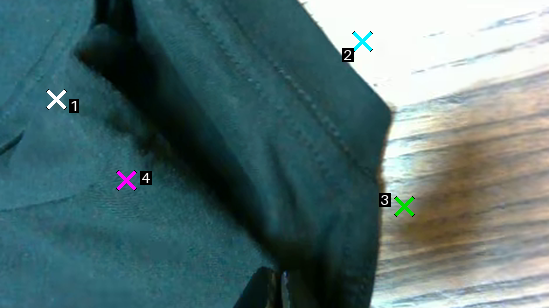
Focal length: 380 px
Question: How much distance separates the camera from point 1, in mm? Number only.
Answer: 131

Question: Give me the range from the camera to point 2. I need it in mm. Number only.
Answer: 109

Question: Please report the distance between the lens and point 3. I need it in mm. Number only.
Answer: 110

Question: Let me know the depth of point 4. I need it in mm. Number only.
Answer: 126

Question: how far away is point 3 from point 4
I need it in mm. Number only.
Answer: 89

